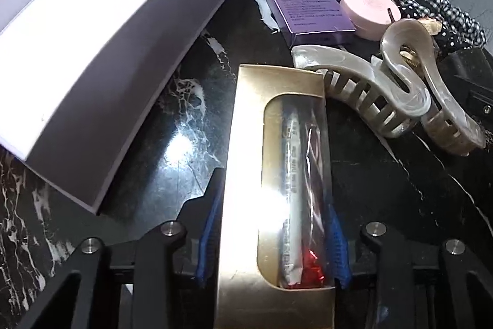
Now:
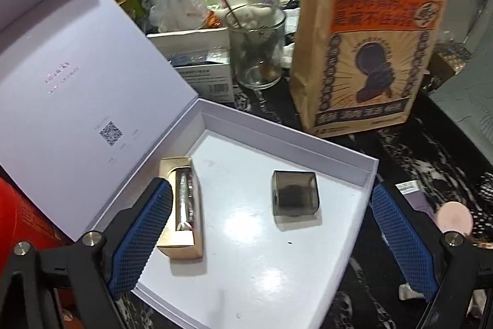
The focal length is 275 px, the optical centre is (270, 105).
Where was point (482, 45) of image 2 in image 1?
out of view
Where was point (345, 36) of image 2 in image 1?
out of view
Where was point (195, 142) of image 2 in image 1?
out of view
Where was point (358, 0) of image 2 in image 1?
out of view
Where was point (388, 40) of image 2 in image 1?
out of view
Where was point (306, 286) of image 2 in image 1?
hidden
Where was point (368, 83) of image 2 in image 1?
out of view
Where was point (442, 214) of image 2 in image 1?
out of view
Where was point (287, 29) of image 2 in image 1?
out of view
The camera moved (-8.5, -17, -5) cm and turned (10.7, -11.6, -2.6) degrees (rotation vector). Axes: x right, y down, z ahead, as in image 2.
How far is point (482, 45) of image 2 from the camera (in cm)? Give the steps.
Same point in image 1: out of view, so can't triangulate
Depth by eye ≈ 64.6 cm
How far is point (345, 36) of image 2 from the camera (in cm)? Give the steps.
Same point in image 1: out of view, so can't triangulate
Depth by eye ≈ 25.5 cm
